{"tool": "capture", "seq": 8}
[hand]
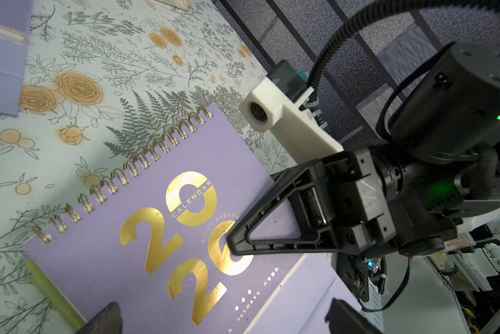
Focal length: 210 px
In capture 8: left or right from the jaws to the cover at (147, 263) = left
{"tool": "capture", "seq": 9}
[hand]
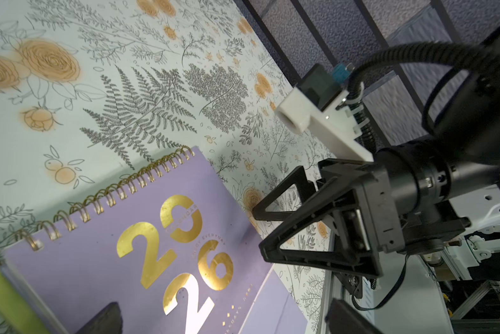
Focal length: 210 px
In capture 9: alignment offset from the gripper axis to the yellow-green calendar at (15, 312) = 4 inches left and 0 inches down
